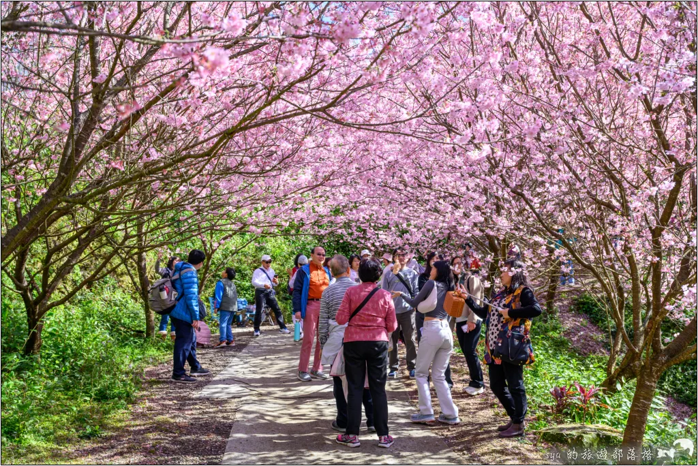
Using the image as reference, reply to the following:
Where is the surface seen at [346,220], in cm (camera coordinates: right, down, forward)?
(-5, -28, 1302)

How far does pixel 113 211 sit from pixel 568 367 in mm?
7813

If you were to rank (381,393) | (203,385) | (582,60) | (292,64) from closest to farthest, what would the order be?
(292,64) < (381,393) < (582,60) < (203,385)

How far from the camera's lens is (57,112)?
6.01 m

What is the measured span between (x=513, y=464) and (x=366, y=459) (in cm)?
125

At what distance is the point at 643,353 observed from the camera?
25.7 feet

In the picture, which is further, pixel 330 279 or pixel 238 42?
pixel 330 279

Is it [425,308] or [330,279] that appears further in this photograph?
[330,279]

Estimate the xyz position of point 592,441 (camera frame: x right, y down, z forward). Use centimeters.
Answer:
(218, 187, 527)

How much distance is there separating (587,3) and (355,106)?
8.05 feet

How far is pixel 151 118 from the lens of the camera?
610cm

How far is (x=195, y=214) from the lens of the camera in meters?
6.02

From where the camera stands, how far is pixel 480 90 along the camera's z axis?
5.11 meters

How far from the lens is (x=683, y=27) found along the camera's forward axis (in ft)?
15.4

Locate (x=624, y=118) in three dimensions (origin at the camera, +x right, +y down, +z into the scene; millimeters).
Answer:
(2992, -1246, 6383)

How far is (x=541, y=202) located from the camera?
8547 millimetres

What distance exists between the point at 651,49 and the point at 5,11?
5.87m

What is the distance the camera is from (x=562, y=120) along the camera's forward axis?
5.15m

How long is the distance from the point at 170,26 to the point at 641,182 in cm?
522

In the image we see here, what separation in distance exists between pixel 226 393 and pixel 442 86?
177 inches

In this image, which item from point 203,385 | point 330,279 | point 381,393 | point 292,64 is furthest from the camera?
point 330,279

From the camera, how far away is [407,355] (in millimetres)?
8297

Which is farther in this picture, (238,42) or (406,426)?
(406,426)
